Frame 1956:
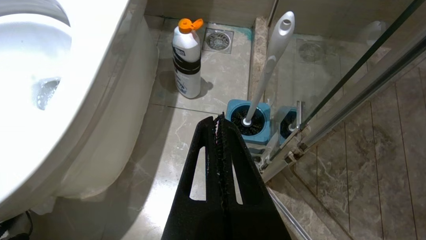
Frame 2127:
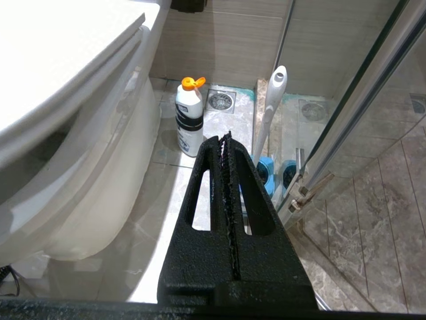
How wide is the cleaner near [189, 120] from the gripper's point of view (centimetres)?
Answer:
7.0 cm
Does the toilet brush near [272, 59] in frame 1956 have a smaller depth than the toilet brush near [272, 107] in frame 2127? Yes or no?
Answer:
yes
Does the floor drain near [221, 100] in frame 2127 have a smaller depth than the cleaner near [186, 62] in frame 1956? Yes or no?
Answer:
no
